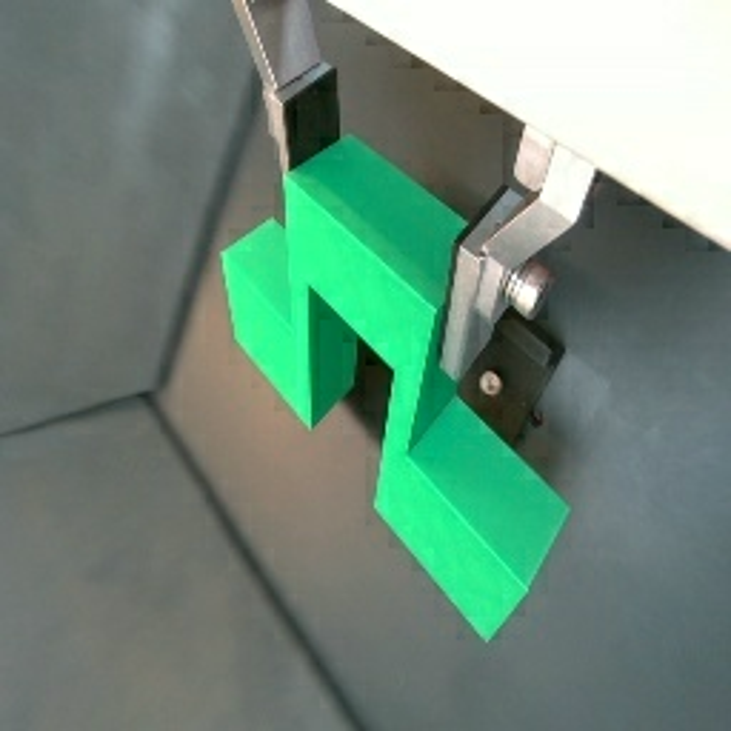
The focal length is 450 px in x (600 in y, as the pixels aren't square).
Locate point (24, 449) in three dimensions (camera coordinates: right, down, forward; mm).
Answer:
(-300, 57, 397)

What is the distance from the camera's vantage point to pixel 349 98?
0.982 feet

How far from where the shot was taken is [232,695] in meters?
0.311

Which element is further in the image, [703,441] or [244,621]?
[244,621]

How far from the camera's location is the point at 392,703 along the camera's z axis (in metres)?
0.293

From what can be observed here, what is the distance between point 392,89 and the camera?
283mm

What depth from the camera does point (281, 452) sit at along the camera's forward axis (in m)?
0.338

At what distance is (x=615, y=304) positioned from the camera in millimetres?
221

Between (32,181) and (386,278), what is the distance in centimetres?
35.2

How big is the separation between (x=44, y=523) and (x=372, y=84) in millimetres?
368

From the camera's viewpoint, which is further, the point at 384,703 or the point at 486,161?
the point at 384,703

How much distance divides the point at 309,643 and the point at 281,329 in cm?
22.3

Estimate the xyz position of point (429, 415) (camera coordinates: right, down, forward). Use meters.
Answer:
(0.024, 0.012, 0.146)

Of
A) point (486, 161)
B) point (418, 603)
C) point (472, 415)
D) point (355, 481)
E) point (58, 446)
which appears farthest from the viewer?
point (58, 446)

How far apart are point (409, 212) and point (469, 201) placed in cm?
14.6

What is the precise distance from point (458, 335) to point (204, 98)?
30.6 cm

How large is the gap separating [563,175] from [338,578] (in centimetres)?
27.6

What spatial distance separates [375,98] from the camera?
0.950 ft

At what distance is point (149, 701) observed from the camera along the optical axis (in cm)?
31.1

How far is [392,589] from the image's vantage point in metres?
0.291

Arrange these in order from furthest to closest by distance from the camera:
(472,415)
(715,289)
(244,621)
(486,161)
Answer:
(244,621)
(486,161)
(715,289)
(472,415)

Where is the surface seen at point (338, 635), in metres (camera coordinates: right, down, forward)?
(-0.014, 0.144, 0.315)

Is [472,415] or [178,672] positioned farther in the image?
[178,672]
